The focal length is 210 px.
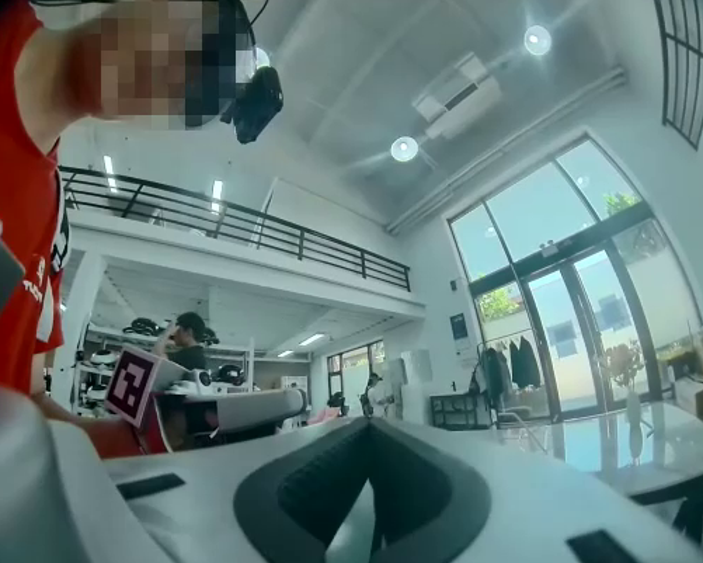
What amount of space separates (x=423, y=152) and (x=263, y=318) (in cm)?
488.6

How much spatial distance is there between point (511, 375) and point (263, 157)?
6.81 metres

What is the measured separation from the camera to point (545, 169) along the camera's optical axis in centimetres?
309.7

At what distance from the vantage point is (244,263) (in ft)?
9.56

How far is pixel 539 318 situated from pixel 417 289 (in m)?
2.62

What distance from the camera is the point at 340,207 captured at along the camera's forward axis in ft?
15.90

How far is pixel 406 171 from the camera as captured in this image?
15.829 ft

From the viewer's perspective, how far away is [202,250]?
2617 millimetres

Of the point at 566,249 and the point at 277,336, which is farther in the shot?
the point at 277,336

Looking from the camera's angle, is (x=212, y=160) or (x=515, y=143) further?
(x=212, y=160)

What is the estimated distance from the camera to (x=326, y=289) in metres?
3.42

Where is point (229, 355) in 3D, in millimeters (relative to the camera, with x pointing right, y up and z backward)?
(-1696, -975, -2620)

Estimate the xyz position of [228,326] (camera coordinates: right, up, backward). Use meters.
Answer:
(-3.057, -1.036, -4.820)

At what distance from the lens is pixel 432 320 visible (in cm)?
421.2

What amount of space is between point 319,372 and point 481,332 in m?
5.93

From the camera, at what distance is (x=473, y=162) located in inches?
145.91

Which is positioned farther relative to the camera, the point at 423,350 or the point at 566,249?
the point at 423,350

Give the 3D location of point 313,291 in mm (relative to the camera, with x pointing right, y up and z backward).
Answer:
(-592, -148, -3299)

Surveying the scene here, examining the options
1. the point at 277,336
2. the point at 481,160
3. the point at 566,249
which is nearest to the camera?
the point at 566,249

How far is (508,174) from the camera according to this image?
3571 millimetres

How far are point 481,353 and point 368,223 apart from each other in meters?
3.78

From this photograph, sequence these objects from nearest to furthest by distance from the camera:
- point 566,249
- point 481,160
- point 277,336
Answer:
point 566,249 → point 481,160 → point 277,336

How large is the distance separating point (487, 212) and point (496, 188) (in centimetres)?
58.1
